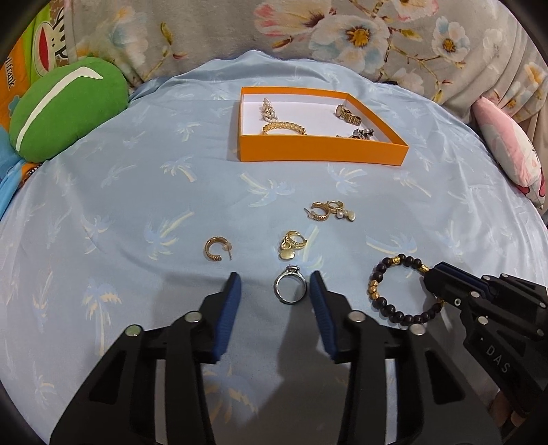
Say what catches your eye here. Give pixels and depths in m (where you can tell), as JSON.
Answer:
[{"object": "light blue palm-print bedsheet", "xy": [137, 192], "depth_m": 0.178}, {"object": "green plush cushion", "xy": [65, 110]}, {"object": "small stone setting", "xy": [292, 268], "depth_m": 0.137}, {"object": "gold ribbed C-shaped earring", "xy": [216, 249], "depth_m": 0.143}, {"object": "gold chain bangle", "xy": [283, 125]}]

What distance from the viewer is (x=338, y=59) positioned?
41.5cm

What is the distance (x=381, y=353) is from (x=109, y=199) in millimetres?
247

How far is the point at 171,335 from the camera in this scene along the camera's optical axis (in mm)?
63

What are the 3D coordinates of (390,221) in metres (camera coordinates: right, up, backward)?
(0.106, 0.001, -0.171)

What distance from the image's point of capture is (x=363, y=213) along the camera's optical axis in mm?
175

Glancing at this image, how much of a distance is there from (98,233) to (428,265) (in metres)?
0.291

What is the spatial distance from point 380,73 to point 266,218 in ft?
1.997

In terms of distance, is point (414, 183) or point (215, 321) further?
point (414, 183)

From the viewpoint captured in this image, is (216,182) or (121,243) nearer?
(121,243)

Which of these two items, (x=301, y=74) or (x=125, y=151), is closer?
(x=125, y=151)

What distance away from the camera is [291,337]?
0.107 meters

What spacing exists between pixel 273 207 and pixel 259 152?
0.239ft

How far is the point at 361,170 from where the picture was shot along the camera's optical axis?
0.218 meters

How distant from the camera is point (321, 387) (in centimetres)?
8.7

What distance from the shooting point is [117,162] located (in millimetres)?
213

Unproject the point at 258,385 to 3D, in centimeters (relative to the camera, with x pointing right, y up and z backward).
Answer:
(-0.8, -8.8, -8.8)

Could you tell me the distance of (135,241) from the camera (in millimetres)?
141
